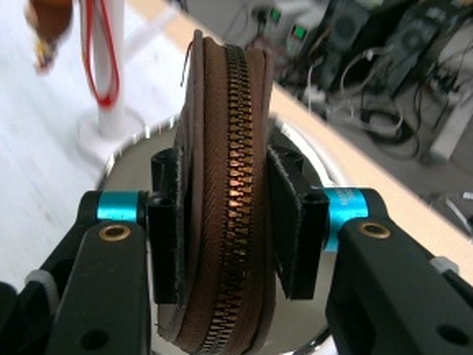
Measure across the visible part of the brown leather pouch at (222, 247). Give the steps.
Real size ~ 9.5 cm
Opposite edges: (211, 354), (243, 50)
Size in the image = sqrt((243 - 211)**2 + (354 - 50)**2) = 306 px
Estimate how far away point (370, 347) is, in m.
0.069
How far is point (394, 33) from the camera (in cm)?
134.2
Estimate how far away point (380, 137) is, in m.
1.338
